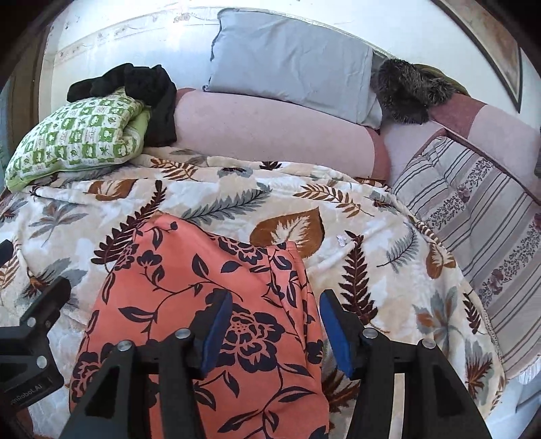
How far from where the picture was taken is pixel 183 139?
47.2 centimetres

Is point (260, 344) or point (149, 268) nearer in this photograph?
point (260, 344)

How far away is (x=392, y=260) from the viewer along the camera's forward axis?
1.202ft

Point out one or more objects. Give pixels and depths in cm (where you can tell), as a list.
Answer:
- grey pillow [291, 64]: 49.6 cm
- long pink bolster [271, 132]: 51.8 cm
- striped cushion [473, 216]

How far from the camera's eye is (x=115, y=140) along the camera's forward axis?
0.33 m

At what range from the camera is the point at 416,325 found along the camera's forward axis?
25.2 centimetres

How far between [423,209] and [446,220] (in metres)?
0.08

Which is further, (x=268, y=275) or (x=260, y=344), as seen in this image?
(x=268, y=275)

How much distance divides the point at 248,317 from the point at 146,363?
12.6 cm

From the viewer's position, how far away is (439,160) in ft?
1.60

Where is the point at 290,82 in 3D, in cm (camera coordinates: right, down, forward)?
(5.3, -50.2, 52.8)

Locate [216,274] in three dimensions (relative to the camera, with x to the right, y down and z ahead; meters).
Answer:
(-0.062, 0.038, 0.215)

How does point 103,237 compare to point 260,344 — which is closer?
point 260,344

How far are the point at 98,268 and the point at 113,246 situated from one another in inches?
1.80

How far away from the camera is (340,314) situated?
0.09m

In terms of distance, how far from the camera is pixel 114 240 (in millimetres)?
258

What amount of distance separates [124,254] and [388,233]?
507 mm

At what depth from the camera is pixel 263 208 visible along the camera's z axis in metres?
0.40
